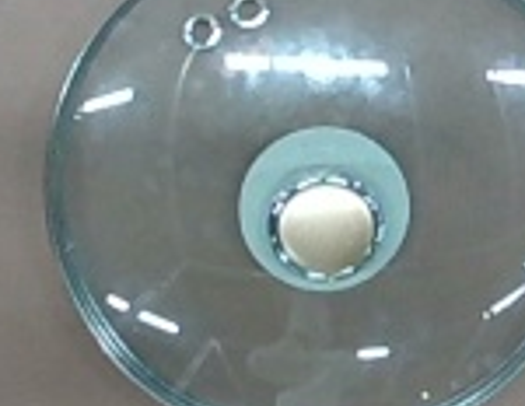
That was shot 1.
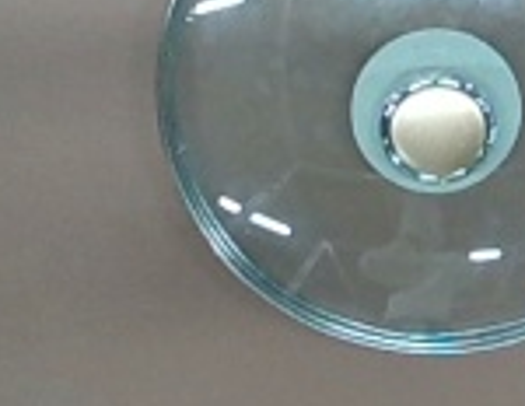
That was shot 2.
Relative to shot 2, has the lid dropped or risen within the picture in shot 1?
dropped
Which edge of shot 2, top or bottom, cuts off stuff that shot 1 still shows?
top
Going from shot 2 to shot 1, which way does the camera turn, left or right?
right
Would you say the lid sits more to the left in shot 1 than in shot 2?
yes
